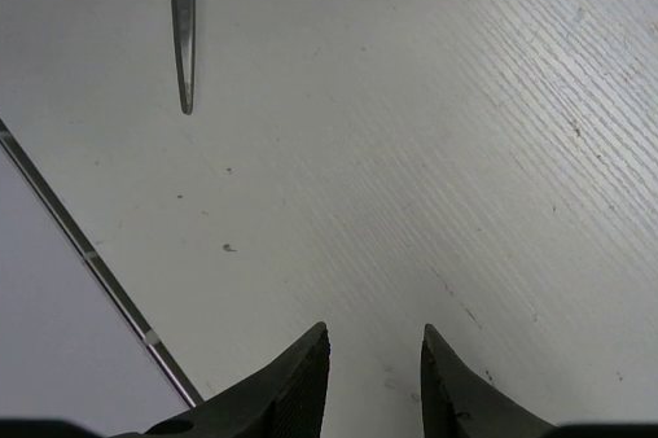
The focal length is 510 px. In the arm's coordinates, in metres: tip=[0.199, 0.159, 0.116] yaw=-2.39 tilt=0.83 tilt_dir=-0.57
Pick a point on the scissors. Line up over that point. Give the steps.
Scissors: at (183, 12)
Going straight down, the gripper lands at: (438, 294)
Gap right in the image ≈ -0.139 m
Gap up in the image ≈ 0.146 m
Image right, in the arm's axes = (cos(yaw), sin(yaw)) = (cos(-2.39), sin(-2.39)) = (-0.731, -0.683)
Image up, in the arm's axes = (-sin(yaw), cos(yaw)) = (0.683, -0.731)
Move = gap right × image right + gap up × image up = -0.139 × (-0.731, -0.683) + 0.146 × (0.683, -0.731) = (0.201, -0.012) m
Target = tip + move = (0.199, 0.159) + (0.201, -0.012) = (0.400, 0.147) m
Length of the move = √(0.201² + (-0.012)²) = 0.201 m
Lined up already (within 0.02 m)? 0.201 ≥ 0.02, so no
